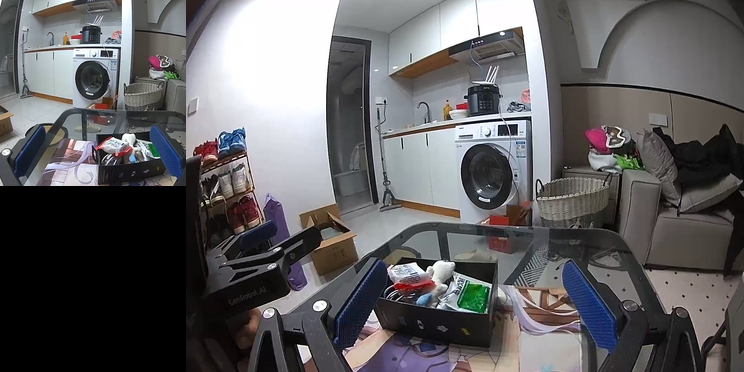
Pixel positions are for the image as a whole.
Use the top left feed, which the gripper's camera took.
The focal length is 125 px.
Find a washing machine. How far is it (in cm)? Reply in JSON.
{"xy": [96, 78], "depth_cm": 155.9}
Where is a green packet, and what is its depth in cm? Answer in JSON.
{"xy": [150, 150], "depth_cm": 26.5}
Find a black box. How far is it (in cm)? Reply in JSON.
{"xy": [131, 172], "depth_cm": 22.1}
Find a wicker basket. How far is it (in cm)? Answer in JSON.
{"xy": [142, 96], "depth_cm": 115.0}
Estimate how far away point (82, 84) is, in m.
1.581
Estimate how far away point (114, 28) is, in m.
1.868
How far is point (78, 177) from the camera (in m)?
0.244
